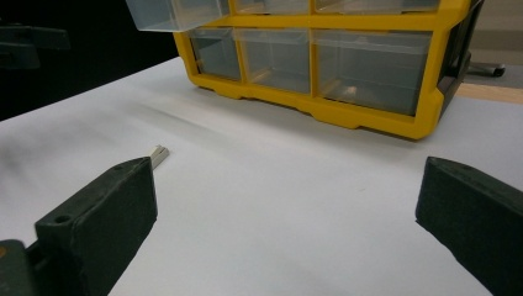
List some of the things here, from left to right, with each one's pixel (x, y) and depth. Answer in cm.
- small metallic object: [85, 244], 7.2 cm
- small metallic object: [158, 153], 30.6 cm
- yellow drawer organizer: [396, 74], 26.0 cm
- small metallic object: [477, 216], 8.6 cm
- small metallic object: [498, 68], 164.4 cm

